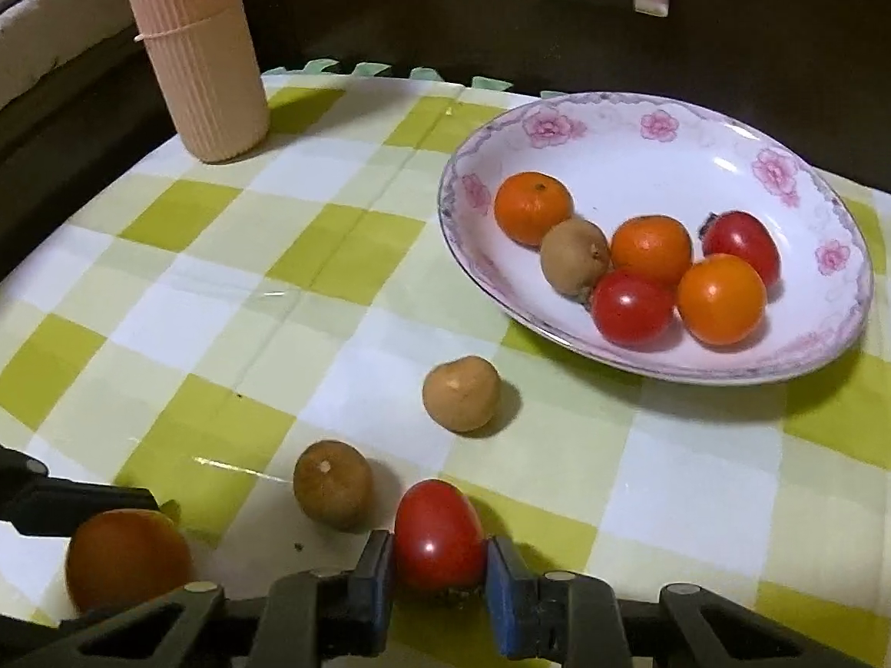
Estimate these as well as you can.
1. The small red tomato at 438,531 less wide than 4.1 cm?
Yes
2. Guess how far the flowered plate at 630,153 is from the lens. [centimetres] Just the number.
25.4
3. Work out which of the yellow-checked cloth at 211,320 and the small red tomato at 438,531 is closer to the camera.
small red tomato
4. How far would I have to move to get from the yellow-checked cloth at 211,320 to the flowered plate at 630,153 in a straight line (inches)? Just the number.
8.4
